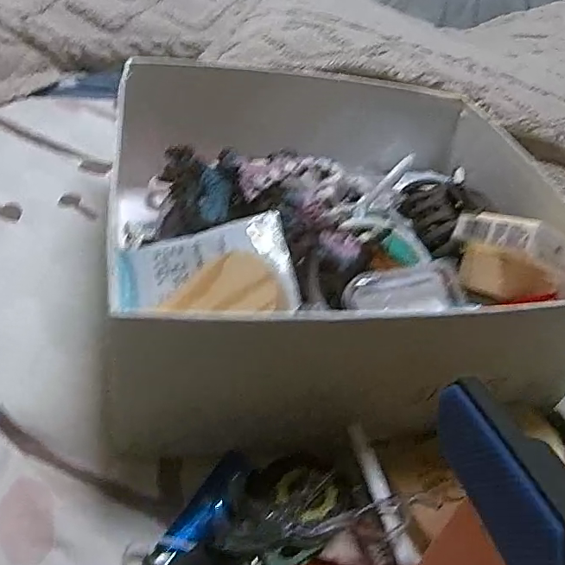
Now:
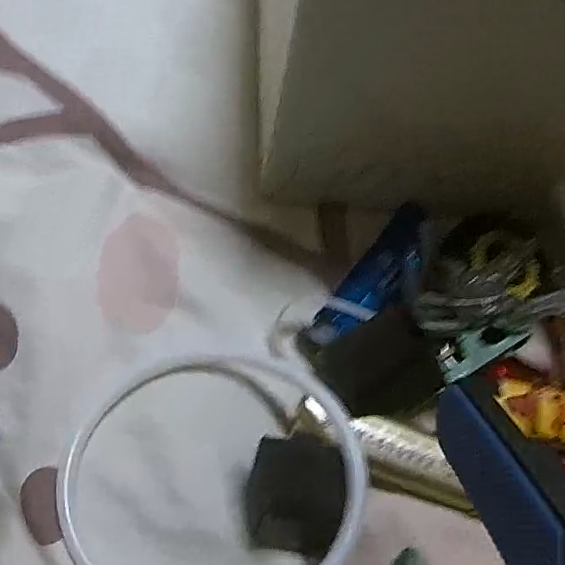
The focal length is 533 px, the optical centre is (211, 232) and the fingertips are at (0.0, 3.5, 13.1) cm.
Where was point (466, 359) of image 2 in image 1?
out of view
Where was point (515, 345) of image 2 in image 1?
[309, 555]
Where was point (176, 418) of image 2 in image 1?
out of view
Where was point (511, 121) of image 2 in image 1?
[293, 397]
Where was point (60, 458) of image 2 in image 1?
out of view
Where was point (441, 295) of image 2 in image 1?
[246, 528]
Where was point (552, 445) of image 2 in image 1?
out of view
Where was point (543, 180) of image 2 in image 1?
[338, 423]
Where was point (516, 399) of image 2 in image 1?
out of view
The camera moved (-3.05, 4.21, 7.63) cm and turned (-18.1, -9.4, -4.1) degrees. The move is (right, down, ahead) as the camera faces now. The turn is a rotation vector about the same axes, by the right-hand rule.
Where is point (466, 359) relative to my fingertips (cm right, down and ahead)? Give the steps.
Same point in image 1: out of view, so can't triangulate
Depth by eye ≈ 15.6 cm
Right of the camera ≈ 8.3 cm
Down from the camera ≈ 4.1 cm
From the fingertips = (right, down, depth) - fingertips = (8.3, 4.1, 15.6) - (0.0, 3.5, 13.1) = (8.3, 0.6, 2.5) cm
Between the fingers? no
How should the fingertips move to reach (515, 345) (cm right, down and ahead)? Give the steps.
Same point in image 1: (309, 555)
Lens distortion: too large to triangulate
Depth by eye ≈ 15.5 cm
Right of the camera ≈ 10.2 cm
Down from the camera ≈ 3.8 cm
From the fingertips = (right, down, depth) - fingertips = (10.2, 3.8, 15.5) - (0.0, 3.5, 13.1) = (10.2, 0.3, 2.4) cm
Between the fingers? no
